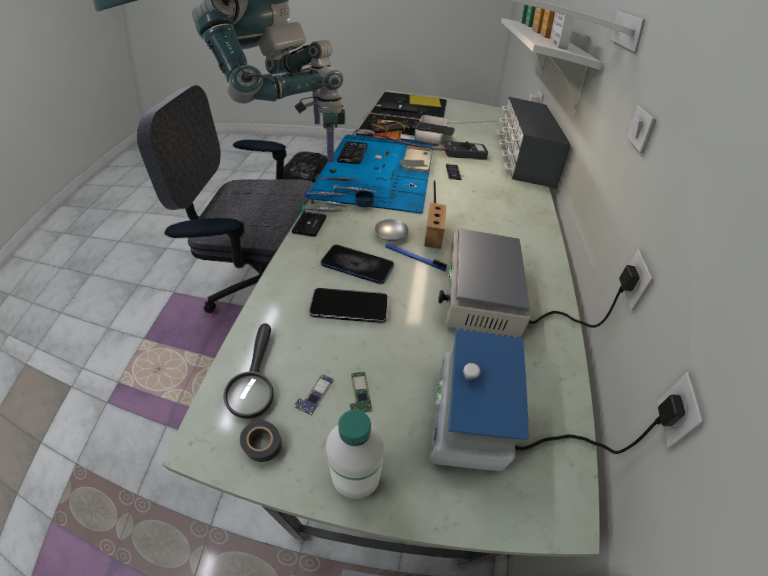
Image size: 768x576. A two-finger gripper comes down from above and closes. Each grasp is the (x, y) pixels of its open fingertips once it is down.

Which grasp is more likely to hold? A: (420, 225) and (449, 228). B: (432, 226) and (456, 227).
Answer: A

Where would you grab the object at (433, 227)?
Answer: [[423, 223], [447, 227]]

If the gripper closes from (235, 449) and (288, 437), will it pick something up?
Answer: Yes

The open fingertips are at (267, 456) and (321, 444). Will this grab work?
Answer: No

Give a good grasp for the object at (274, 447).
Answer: [[238, 454], [285, 430]]

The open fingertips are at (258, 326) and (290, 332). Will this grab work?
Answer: No

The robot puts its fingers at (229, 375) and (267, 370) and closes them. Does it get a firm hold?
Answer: Yes

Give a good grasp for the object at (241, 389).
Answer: [[232, 373], [267, 369]]

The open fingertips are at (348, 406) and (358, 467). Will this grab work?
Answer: Yes

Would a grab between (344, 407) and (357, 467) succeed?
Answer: Yes

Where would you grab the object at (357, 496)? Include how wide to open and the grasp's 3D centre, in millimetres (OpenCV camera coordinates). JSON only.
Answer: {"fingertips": [[322, 430], [385, 428]], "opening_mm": 69, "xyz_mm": [-33, 155, 410]}

